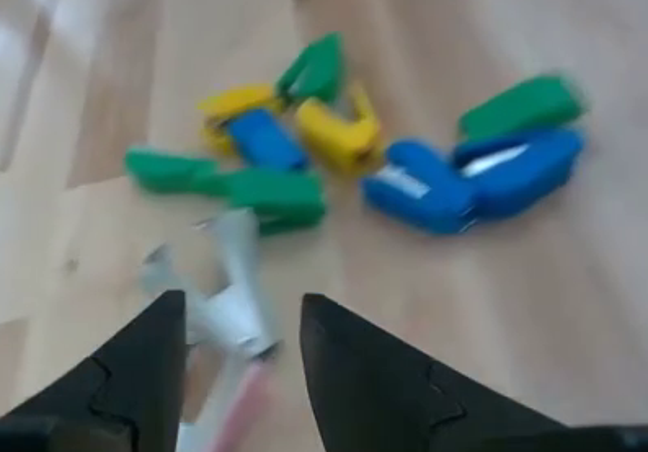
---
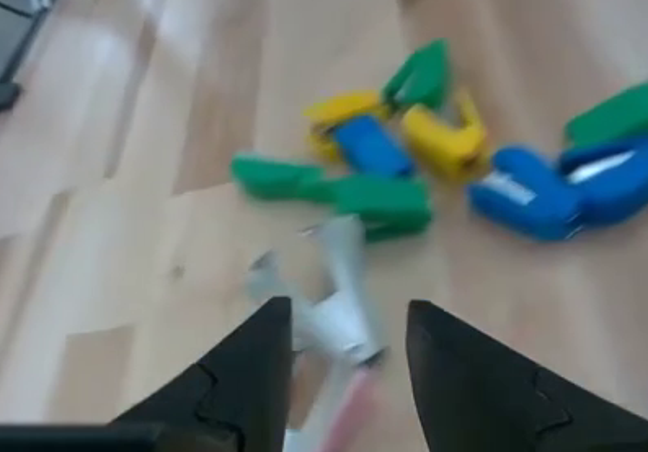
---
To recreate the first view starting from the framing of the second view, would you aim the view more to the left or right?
right
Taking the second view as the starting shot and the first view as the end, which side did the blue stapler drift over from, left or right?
right
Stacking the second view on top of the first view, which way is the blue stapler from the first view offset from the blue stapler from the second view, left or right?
left
